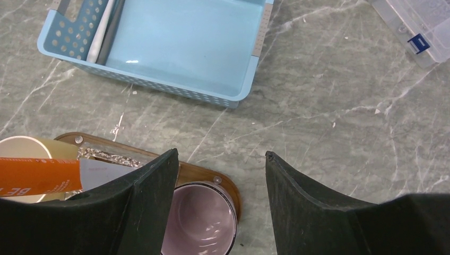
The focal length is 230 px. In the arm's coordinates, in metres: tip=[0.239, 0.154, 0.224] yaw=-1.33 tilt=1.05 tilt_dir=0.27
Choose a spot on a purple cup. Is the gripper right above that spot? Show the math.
Purple cup: at (202, 221)
Going straight down, the gripper lands at: (233, 163)
Gap right in the picture ≈ -0.041 m
Gap up in the picture ≈ -0.080 m
Picture right, in the arm's axes = (cos(yaw), sin(yaw)) = (cos(-1.33), sin(-1.33)) = (0.238, -0.971)
Picture up, in the arm's axes = (-sin(yaw), cos(yaw)) = (0.971, 0.238)
Move = gap right * picture right + gap up * picture up = -0.041 * (0.238, -0.971) + (-0.080) * (0.971, 0.238) = (-0.087, 0.021) m
Target = tip + move = (0.239, 0.154) + (-0.087, 0.021) = (0.152, 0.175) m
Distance to move = sqrt((-0.087)^2 + 0.021^2) = 0.089 m
Lined up (within 0.02 m)? 0.089 >= 0.02, so no
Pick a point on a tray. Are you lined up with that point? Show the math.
Tray: at (186, 48)
Going straight down, the gripper lands at: (233, 163)
Gap right in the picture ≈ -0.079 m
Gap up in the picture ≈ 0.192 m
Picture right, in the arm's axes = (cos(yaw), sin(yaw)) = (cos(-1.33), sin(-1.33)) = (0.238, -0.971)
Picture up, in the arm's axes = (-sin(yaw), cos(yaw)) = (0.971, 0.238)
Move = gap right * picture right + gap up * picture up = -0.079 * (0.238, -0.971) + 0.192 * (0.971, 0.238) = (0.168, 0.122) m
Target = tip + move = (0.239, 0.154) + (0.168, 0.122) = (0.407, 0.276) m
Distance to move = sqrt(0.168^2 + 0.122^2) = 0.208 m
Lined up (within 0.02 m)? 0.208 >= 0.02, so no
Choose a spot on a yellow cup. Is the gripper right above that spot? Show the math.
Yellow cup: at (20, 146)
Going straight down, the gripper lands at: (233, 163)
Gap right in the picture ≈ -0.234 m
Gap up in the picture ≈ 0.015 m
Picture right, in the arm's axes = (cos(yaw), sin(yaw)) = (cos(-1.33), sin(-1.33)) = (0.238, -0.971)
Picture up, in the arm's axes = (-sin(yaw), cos(yaw)) = (0.971, 0.238)
Move = gap right * picture right + gap up * picture up = -0.234 * (0.238, -0.971) + 0.015 * (0.971, 0.238) = (-0.041, 0.231) m
Target = tip + move = (0.239, 0.154) + (-0.041, 0.231) = (0.198, 0.385) m
Distance to move = sqrt((-0.041)^2 + 0.231^2) = 0.235 m
Lined up (within 0.02 m)? 0.235 >= 0.02, so no
